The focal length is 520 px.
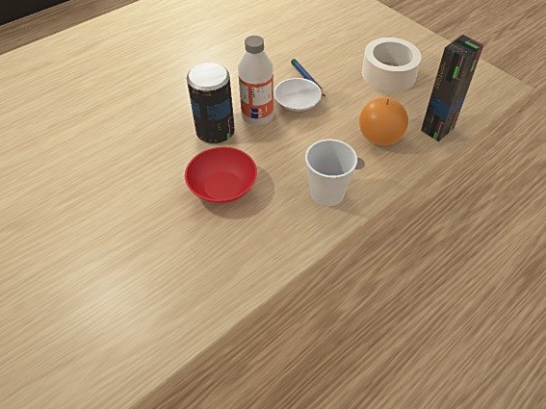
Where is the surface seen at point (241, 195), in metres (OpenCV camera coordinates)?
(-0.047, -0.013, 0.765)

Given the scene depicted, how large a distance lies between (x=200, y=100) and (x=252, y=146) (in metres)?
0.123

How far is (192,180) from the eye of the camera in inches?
31.46

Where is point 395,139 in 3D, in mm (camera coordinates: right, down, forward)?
(199, -107, 831)

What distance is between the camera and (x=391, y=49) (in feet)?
3.231

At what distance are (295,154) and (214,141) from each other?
0.447ft

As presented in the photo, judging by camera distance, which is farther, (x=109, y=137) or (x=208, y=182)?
(x=109, y=137)

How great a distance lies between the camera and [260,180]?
0.824m

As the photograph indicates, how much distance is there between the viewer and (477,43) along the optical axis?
2.481 ft

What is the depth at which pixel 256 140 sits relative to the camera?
87.9 cm

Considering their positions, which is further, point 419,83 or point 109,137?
point 419,83

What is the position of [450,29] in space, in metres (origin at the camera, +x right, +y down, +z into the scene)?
(0.825, -0.817, 2.342)

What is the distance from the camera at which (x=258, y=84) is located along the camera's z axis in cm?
83.1

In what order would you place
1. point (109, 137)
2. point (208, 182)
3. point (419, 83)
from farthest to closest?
1. point (419, 83)
2. point (109, 137)
3. point (208, 182)

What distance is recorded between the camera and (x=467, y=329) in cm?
143.9

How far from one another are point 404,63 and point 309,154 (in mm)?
368

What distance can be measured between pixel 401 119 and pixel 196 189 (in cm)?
34.1

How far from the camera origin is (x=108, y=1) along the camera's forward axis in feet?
8.149

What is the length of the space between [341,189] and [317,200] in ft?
0.163

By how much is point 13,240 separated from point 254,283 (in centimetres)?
35.3

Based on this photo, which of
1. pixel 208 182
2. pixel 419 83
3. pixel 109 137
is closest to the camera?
pixel 208 182

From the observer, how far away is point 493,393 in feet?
4.365
